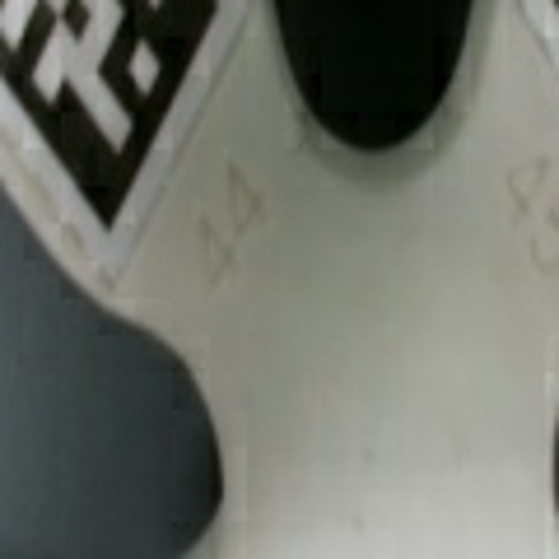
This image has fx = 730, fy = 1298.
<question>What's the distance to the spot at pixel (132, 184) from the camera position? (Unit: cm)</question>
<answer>8.4</answer>
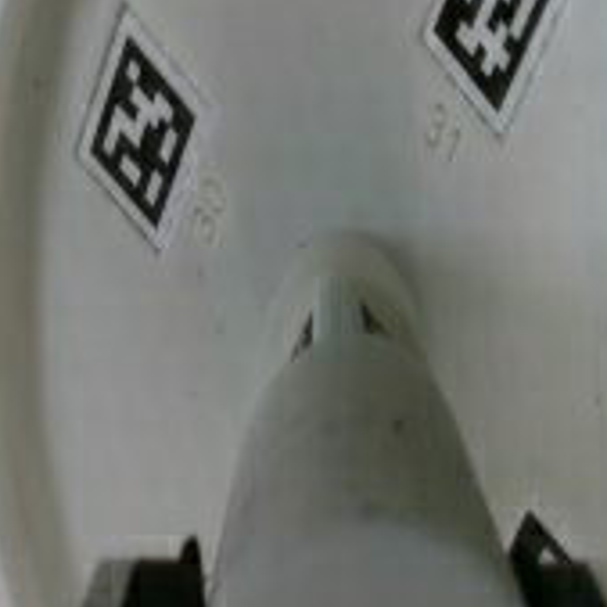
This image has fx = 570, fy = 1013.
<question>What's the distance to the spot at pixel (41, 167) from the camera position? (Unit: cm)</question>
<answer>15.0</answer>
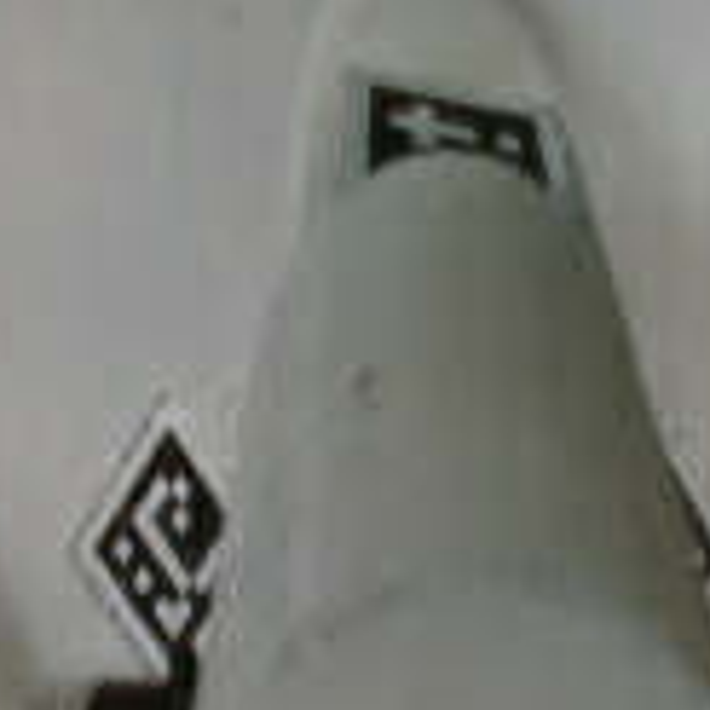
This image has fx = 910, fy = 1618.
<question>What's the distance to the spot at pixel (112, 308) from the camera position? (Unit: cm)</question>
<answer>16.0</answer>
